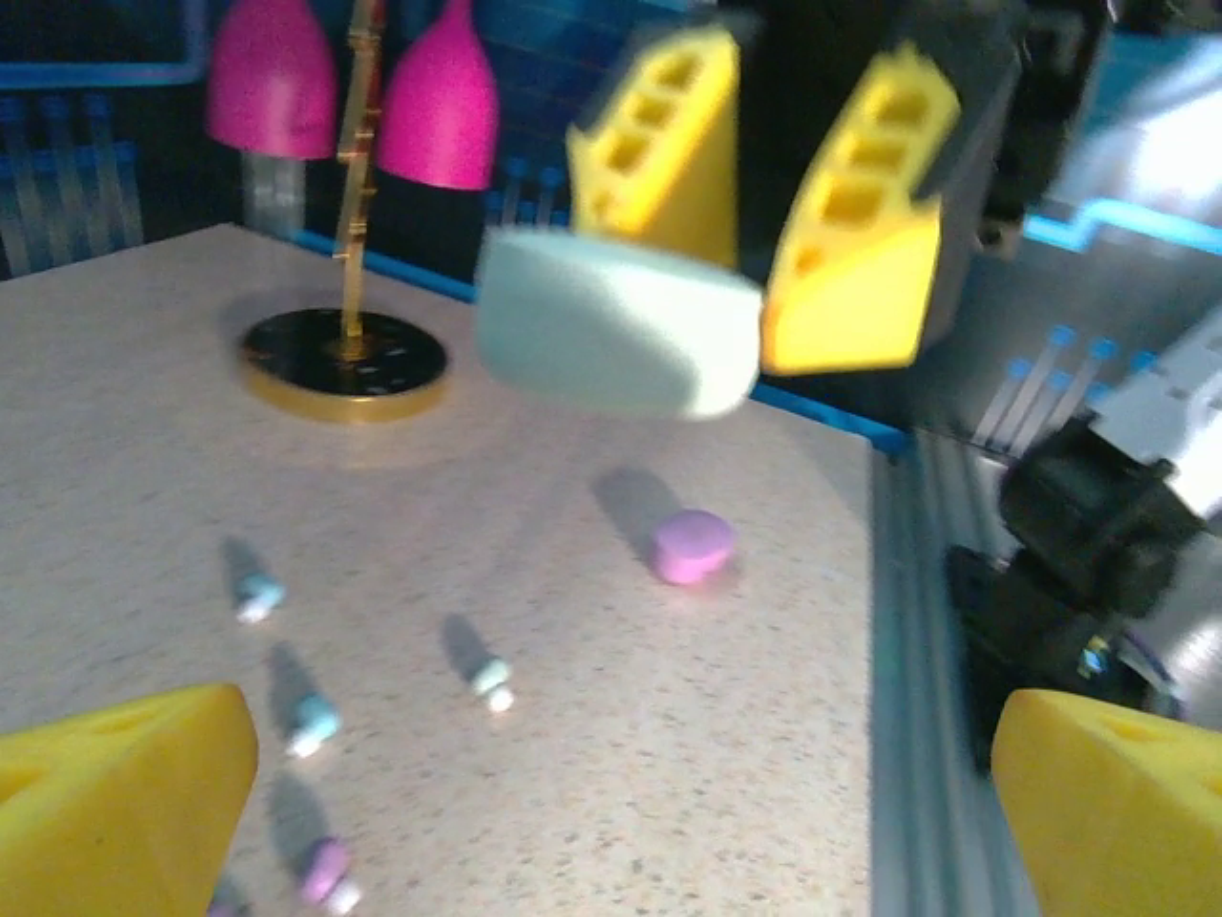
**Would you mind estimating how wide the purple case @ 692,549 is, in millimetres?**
51 mm

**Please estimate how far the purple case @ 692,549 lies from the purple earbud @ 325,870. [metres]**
0.26 m

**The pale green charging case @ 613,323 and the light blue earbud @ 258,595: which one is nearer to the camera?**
the pale green charging case

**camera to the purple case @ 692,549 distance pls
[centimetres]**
45 cm

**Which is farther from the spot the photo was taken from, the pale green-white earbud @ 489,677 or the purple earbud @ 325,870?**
the pale green-white earbud

